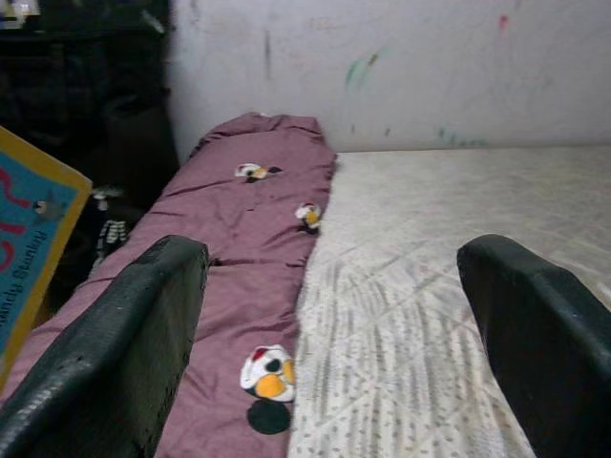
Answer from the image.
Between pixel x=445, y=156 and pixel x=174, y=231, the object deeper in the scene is pixel x=445, y=156.
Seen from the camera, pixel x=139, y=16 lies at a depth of 119.1 cm.
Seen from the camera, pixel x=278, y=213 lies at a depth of 91.5 cm.
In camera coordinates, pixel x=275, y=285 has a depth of 68.2 cm.
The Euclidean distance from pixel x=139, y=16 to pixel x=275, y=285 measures 101.4 cm.
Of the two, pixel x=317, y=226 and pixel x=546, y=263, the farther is pixel x=317, y=226.
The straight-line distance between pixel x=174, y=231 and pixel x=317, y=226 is 33.6 cm.
